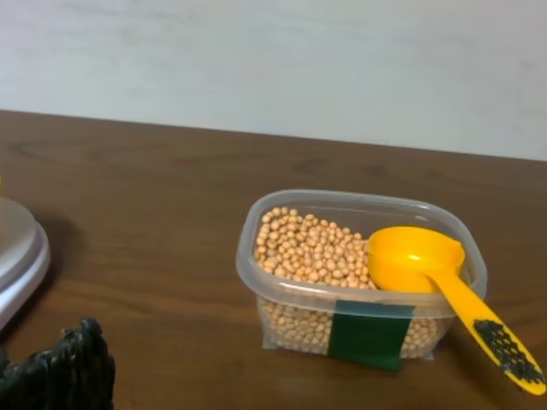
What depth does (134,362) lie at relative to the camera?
29.5 centimetres

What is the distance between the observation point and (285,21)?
54.8 centimetres

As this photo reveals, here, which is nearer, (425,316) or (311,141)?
(425,316)

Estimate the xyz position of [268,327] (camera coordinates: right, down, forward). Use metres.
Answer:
(-0.002, 0.080, 0.290)

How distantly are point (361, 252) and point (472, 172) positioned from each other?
0.325 m

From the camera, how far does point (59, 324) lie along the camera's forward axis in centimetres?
32.3

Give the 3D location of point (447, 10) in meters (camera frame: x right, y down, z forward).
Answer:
(0.215, -0.240, 0.526)

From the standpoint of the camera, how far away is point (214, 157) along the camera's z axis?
554 millimetres

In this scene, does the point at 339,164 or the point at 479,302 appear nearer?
the point at 479,302

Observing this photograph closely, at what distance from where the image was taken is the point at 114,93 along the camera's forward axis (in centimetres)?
61.0

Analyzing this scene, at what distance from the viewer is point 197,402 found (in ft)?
0.885

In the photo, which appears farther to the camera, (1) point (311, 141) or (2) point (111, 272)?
(1) point (311, 141)

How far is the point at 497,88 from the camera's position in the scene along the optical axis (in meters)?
0.567

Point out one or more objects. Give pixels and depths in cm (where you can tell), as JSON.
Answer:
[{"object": "green label", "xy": [372, 335], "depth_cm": 27.1}, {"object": "clear plastic container", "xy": [300, 327]}]

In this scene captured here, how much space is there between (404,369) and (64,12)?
21.77 inches

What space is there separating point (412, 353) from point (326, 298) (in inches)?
3.36

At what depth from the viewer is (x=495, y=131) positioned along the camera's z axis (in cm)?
59.6

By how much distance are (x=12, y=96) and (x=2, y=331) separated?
41.2 centimetres
